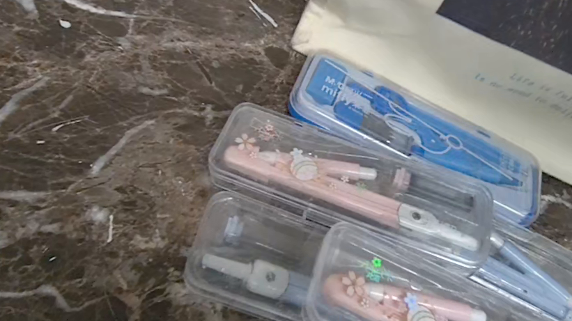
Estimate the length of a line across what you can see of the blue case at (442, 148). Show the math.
True span ≈ 15.8 cm
Endpoints: (298, 78), (539, 196)
Span in pixels = √((539 - 298)² + (196 - 78)²) = 268 px
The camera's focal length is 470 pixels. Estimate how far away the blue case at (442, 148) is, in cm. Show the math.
Distance = focal length · true span / span in pixels = 470 · 15.8 / 268 = 27.7 cm
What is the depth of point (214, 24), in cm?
29.2
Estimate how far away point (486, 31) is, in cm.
25.0
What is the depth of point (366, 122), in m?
0.270
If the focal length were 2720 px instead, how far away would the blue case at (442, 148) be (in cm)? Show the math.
Distance = focal length · true span / span in pixels = 2720 · 15.8 / 268 = 160.4 cm
